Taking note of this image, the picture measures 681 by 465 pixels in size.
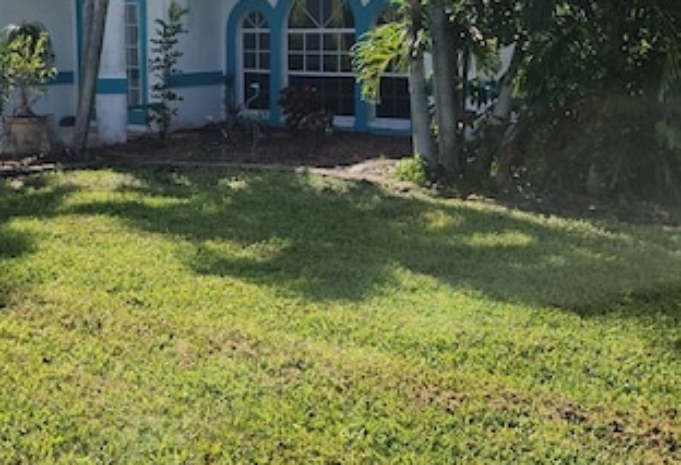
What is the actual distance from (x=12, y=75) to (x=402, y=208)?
21.7 ft

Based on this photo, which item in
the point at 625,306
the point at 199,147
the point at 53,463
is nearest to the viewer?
the point at 53,463

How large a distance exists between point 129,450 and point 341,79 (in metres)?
12.0

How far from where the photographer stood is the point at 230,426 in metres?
4.24

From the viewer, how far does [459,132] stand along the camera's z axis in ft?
35.9

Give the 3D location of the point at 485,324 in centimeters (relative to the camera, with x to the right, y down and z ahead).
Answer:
(84, 53, 576)

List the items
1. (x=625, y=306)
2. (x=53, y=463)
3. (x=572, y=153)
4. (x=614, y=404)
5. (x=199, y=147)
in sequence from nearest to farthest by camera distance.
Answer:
1. (x=53, y=463)
2. (x=614, y=404)
3. (x=625, y=306)
4. (x=572, y=153)
5. (x=199, y=147)

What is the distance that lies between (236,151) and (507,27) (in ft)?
16.3

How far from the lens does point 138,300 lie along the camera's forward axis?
6.07 metres

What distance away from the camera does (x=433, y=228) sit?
8.37m

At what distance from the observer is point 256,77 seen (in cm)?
1647

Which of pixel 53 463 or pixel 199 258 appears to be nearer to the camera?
pixel 53 463

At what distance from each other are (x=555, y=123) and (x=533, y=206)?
1.07 meters

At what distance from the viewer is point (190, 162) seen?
1229 cm

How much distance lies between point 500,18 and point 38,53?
667cm

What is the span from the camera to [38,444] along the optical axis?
4.01 metres

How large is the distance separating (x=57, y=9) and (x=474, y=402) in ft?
47.3

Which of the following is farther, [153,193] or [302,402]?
[153,193]

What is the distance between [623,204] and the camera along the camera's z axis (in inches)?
369

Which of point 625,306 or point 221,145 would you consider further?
point 221,145

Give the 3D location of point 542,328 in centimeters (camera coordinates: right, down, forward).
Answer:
(115, 54, 571)

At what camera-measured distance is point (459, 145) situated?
10729 mm

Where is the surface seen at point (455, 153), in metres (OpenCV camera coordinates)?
(1.25, -0.87, 10.59)
